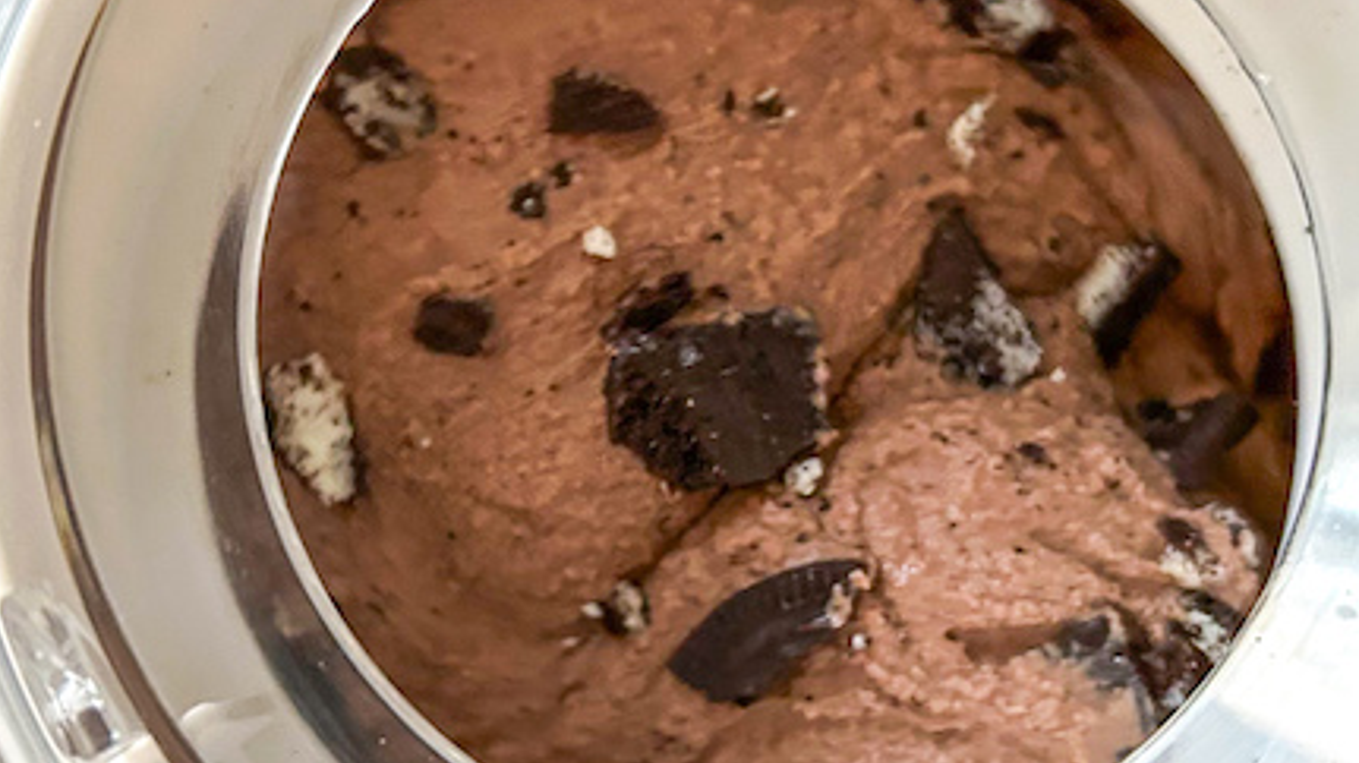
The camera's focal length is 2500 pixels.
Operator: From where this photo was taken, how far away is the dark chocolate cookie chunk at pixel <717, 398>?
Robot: approx. 23.1 centimeters
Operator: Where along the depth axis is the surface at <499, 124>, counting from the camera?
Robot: approx. 22.4 centimeters
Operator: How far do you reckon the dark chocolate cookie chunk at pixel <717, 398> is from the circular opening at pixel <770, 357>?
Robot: approx. 0.6 centimeters
